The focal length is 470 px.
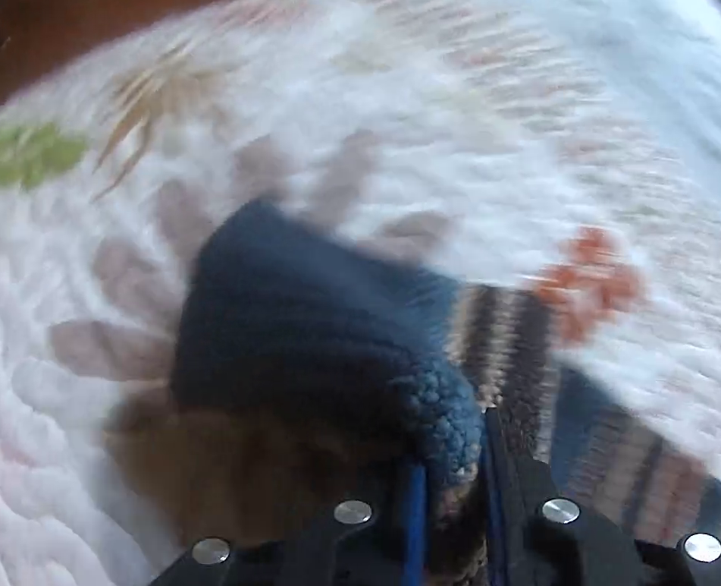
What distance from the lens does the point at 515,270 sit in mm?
218

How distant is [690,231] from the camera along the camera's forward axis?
288mm

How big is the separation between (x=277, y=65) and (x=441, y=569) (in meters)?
0.259

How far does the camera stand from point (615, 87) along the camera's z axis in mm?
353

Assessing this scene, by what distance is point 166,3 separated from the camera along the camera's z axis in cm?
98.6

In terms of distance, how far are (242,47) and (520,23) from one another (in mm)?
253

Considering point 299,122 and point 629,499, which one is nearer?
point 629,499

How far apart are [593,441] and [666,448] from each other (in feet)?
0.143

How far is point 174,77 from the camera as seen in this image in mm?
229

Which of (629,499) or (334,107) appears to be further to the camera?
(334,107)

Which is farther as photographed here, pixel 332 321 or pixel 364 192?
pixel 364 192

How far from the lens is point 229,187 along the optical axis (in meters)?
0.205

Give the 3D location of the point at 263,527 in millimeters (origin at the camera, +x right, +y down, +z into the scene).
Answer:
(-36, 79, 144)

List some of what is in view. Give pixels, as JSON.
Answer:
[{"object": "quilt", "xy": [38, 455]}]

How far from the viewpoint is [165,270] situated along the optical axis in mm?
181

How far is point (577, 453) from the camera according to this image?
17.2cm

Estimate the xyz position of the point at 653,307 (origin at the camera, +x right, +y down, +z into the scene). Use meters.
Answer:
(0.169, 0.008, 0.233)

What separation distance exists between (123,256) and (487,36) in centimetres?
30.6
